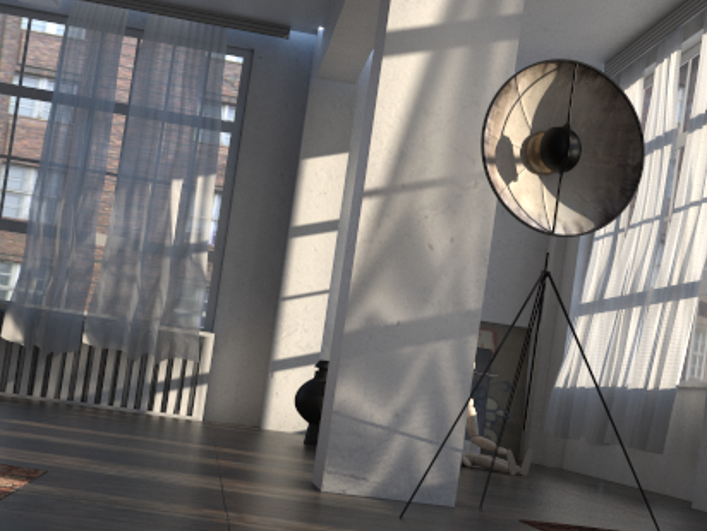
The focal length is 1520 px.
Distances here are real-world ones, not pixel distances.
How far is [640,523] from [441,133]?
2108 mm

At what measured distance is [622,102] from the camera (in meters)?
6.33

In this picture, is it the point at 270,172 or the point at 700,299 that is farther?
the point at 270,172

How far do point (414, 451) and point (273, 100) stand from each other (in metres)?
9.44

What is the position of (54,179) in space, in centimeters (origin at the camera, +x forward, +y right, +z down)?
(1530, -285, -81)

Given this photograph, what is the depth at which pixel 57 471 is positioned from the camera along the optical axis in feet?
19.0

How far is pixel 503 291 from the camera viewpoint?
15.8m

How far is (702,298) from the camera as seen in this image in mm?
11501

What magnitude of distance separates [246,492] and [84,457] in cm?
117

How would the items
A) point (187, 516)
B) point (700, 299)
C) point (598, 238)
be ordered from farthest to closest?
point (598, 238)
point (700, 299)
point (187, 516)

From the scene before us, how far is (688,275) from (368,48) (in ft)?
13.3

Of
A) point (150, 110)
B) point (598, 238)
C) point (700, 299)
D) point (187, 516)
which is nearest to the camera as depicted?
point (187, 516)

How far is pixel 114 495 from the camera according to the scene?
5.02m

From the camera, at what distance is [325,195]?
15.3 metres

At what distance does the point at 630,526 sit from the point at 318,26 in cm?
930

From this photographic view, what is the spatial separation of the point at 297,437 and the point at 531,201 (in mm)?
7805

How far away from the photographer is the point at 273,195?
15621 mm

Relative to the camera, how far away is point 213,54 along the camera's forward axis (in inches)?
606

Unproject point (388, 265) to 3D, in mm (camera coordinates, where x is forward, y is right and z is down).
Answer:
(6682, 156, 1)

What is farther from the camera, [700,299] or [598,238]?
[598,238]

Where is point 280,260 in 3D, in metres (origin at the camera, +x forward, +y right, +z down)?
(15.58, -0.72, -0.04)

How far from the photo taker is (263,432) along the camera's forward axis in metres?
14.0

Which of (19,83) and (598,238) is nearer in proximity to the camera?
(598,238)
